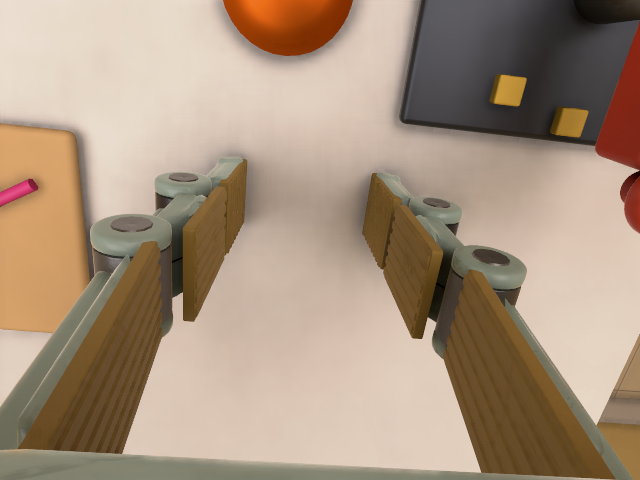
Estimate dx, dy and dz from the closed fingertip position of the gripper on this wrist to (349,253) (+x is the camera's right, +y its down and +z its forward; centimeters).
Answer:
(2.1, 1.9, 3.5)

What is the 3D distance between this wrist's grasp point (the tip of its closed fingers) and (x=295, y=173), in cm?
2.7

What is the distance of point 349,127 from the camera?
209 millimetres

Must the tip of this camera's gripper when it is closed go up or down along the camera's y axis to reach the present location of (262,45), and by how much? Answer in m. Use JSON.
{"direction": "up", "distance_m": 0.069}

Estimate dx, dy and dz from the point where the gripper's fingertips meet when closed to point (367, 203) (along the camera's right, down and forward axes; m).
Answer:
(0.029, -0.006, 0.021)

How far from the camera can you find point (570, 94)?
19.9 centimetres

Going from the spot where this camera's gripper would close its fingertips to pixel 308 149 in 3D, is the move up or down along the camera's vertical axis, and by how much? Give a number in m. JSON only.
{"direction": "up", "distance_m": 0.031}

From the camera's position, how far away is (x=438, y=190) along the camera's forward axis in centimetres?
22.3

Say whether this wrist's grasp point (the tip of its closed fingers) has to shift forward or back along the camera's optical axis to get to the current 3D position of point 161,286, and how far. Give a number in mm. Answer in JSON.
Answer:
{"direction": "back", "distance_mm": 74}

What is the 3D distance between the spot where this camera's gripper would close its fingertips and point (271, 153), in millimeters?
36

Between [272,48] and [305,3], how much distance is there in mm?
22

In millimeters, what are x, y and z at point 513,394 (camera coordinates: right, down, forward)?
(38, 31, 89)

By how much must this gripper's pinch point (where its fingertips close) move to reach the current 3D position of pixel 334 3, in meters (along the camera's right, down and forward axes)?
(0.011, -0.081, -0.023)

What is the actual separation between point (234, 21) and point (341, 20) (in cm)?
4.4

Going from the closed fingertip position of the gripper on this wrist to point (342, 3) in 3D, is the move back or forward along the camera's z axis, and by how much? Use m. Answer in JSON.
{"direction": "back", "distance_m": 0.022}

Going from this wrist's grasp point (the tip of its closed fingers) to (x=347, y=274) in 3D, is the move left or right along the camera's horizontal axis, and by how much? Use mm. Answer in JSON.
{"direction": "right", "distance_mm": 20}

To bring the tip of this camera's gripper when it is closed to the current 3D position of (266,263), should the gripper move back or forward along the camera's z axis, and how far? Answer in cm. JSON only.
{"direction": "forward", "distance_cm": 3.5}

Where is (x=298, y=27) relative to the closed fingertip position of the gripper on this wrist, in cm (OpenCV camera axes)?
(-0.3, -7.3, -2.2)

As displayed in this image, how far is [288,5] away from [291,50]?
17 millimetres

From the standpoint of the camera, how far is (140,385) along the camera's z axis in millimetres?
107
